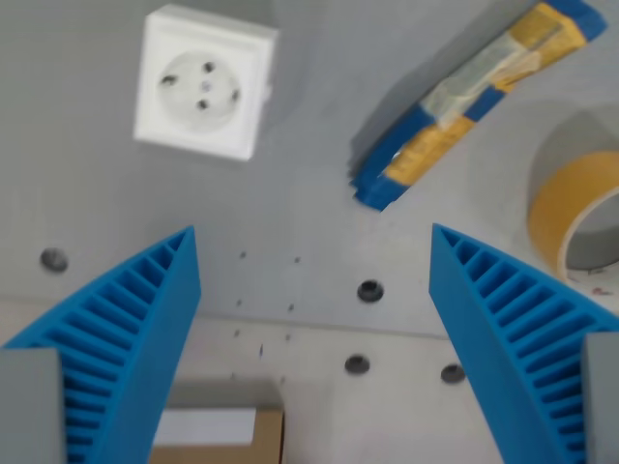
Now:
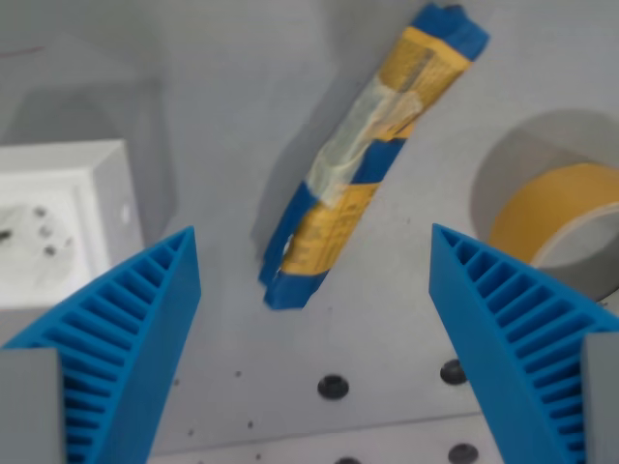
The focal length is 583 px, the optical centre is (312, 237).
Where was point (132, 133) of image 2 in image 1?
[286, 27]
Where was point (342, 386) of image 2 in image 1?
[376, 293]
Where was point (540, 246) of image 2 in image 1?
[592, 200]
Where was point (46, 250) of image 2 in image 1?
[200, 103]
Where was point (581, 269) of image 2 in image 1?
[597, 238]
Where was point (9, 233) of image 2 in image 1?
[174, 78]
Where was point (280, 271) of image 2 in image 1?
[384, 172]
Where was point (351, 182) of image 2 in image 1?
[463, 114]
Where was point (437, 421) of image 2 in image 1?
[443, 340]
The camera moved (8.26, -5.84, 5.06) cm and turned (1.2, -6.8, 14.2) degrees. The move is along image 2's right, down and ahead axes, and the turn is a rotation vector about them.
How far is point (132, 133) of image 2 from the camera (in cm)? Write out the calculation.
In image 1: (286, 27)
Lens distortion: small
Corrected for the turn = (286, 27) rotated by (-1.2, 6.8, -14.2) degrees = (306, 45)
Shift in x = 306 − 132 = 174 px
Pixels from centre = 306 − 312 = -6 px
Depth = (focal length × move right − pixels from centre × move ahead) ÷ shift = (583 × 8.26 − (-6) × 5.06) ÷ 174 = (4815.58 − (-30.36)) ÷ 174 = 4845.94 ÷ 174 = 27.9 cm
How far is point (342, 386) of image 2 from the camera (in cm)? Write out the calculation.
In image 1: (376, 293)
Lens distortion: small
Corrected for the turn = (376, 293) rotated by (-1.2, 6.8, -14.2) degrees = (460, 280)
Shift in x = 460 − 342 = 118 px
Pixels from centre = 460 − 312 = 148 px
Depth = (focal length × move right − pixels from centre × move ahead) ÷ shift = (583 × 8.26 − 148 × 5.06) ÷ 118 = (4815.58 − 748.88) ÷ 118 = 4066.7 ÷ 118 = 34.5 cm
